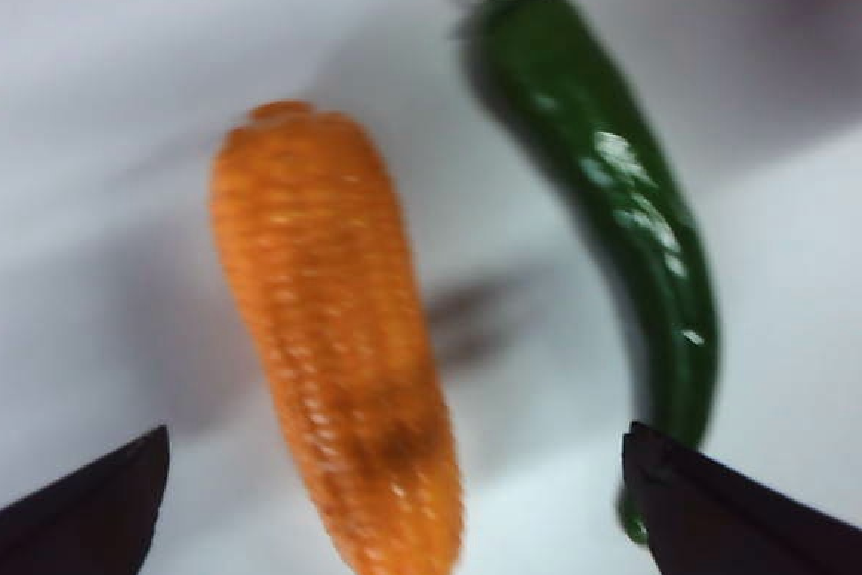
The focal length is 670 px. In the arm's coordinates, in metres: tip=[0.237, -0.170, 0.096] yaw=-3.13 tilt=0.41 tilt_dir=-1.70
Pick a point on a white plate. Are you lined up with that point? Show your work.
White plate: pixel (83, 82)
Going straight down, the gripper lands at: (391, 429)
Error right in the image ≈ -0.089 m
Error up in the image ≈ 0.099 m
Image right, in the arm's axes = (cos(yaw), sin(yaw)) = (cos(-3.13), sin(-3.13)) = (-1.000, -0.012)
Image up, in the arm's axes = (-sin(yaw), cos(yaw)) = (0.012, -1.000)
Move = error right * image right + error up * image up = -0.089 * (-1.000, -0.012) + 0.099 * (0.012, -1.000) = (0.090, -0.098) m
Goal = tip + move = (0.237, -0.170) + (0.090, -0.098) = (0.327, -0.268) m
Length of the move = sqrt(0.090^2 + (-0.098)^2) = 0.133 m
Lined up (within 0.02 m)? 0.133 >= 0.02, so no
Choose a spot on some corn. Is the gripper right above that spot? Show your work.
Corn: pixel (304, 203)
Going straight down, the gripper lands at: (391, 429)
Error right in the image ≈ -0.019 m
Error up in the image ≈ 0.052 m
Image right, in the arm's axes = (cos(yaw), sin(yaw)) = (cos(-3.13), sin(-3.13)) = (-1.000, -0.012)
Image up, in the arm's axes = (-sin(yaw), cos(yaw)) = (0.012, -1.000)
Move = error right * image right + error up * image up = -0.019 * (-1.000, -0.012) + 0.052 * (0.012, -1.000) = (0.020, -0.052) m
Goal = tip + move = (0.237, -0.170) + (0.020, -0.052) = (0.257, -0.222) m
Length of the move = sqrt(0.020^2 + (-0.052)^2) = 0.056 m
Lined up (within 0.02 m)? 0.056 >= 0.02, so no
